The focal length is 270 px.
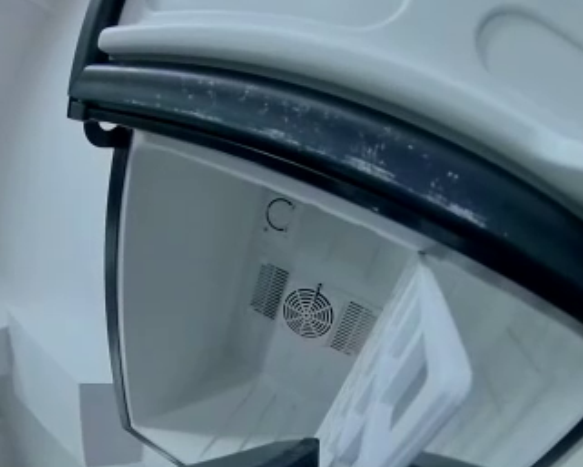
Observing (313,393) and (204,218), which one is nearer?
(204,218)

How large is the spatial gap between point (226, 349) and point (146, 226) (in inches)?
12.04

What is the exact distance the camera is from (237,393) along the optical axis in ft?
1.344

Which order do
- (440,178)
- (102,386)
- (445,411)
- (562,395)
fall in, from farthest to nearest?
(102,386) → (562,395) → (440,178) → (445,411)

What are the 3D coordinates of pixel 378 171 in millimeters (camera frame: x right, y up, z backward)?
(30, 23, -97)

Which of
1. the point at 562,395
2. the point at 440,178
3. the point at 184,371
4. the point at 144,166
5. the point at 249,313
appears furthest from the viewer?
the point at 249,313

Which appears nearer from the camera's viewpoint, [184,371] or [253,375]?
[184,371]

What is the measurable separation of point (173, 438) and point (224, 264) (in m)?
0.257

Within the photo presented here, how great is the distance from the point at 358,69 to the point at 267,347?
17.02 inches

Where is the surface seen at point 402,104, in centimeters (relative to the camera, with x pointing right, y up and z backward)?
(3.8, 4.8, -9.5)

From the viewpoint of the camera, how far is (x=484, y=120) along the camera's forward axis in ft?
0.271

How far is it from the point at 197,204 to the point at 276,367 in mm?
308

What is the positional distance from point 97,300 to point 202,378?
62.1 centimetres

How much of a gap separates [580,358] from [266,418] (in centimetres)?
42.0

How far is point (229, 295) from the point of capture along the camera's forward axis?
43.1 cm

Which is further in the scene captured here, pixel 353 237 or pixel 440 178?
pixel 353 237

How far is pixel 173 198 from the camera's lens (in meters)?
0.267

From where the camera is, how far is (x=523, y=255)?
81 mm

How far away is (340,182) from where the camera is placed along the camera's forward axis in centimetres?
11.0

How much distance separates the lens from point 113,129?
208 millimetres

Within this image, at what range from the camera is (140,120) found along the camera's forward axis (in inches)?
5.92

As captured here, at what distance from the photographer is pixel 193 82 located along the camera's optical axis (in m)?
0.123

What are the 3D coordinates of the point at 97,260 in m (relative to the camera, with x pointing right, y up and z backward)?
(-0.585, -0.052, -0.763)
